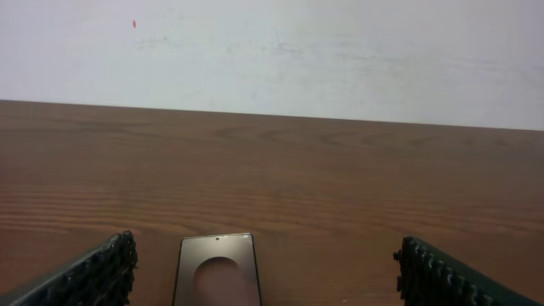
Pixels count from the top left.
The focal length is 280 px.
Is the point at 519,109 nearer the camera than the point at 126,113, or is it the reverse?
The point at 126,113
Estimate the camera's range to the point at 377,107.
~64.9cm
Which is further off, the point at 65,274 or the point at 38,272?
The point at 38,272
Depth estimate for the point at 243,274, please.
~26.6cm
